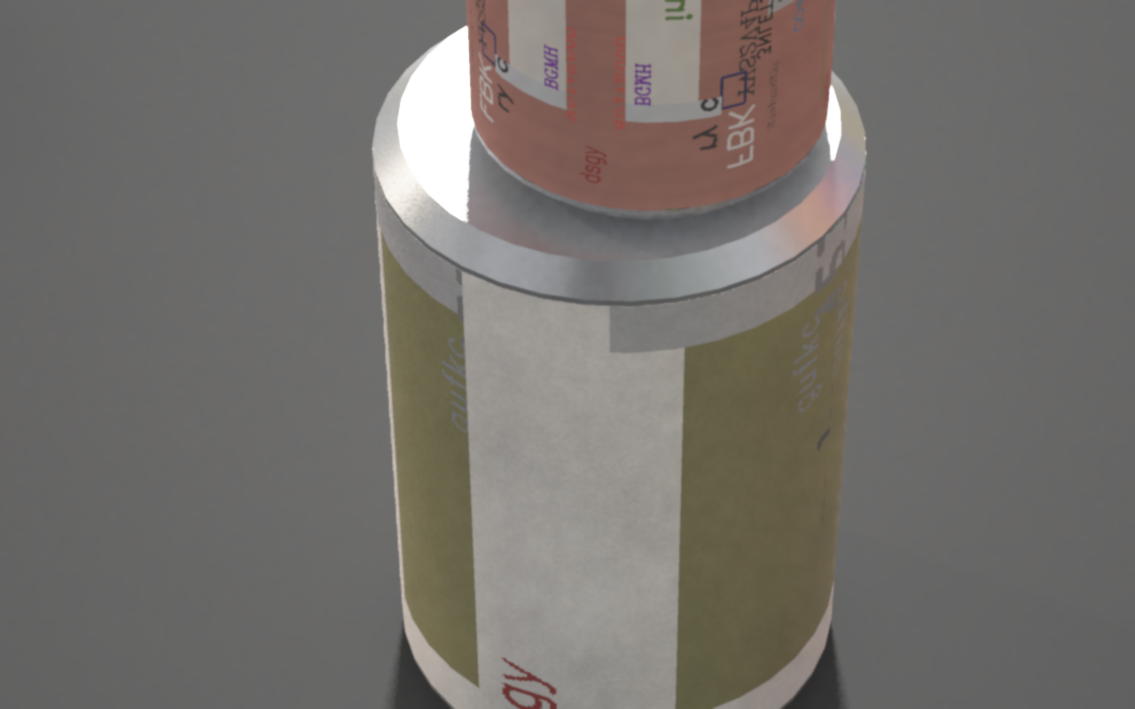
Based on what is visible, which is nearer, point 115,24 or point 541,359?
point 541,359

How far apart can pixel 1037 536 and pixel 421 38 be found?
0.190 metres

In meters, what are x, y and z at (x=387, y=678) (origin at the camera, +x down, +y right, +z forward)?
(0.055, -0.031, 0.509)

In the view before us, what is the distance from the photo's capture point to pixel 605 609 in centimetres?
46.3

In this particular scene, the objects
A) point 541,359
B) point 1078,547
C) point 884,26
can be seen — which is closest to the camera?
point 541,359

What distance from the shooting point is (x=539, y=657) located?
47.4cm

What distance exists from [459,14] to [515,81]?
0.238 m

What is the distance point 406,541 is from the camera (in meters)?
0.487

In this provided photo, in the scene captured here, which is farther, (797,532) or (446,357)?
(797,532)

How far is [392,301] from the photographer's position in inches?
17.74

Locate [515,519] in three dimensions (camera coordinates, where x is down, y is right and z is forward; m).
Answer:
(0.025, -0.008, 0.455)

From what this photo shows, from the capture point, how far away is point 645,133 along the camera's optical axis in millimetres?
411

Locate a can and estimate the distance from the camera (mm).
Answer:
(611, 420), 436 mm

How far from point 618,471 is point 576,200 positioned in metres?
0.045

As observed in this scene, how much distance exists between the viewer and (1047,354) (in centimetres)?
56.8

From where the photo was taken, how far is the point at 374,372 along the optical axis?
22.26 inches

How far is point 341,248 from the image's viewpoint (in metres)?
0.592

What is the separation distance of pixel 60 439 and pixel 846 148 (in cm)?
18.2
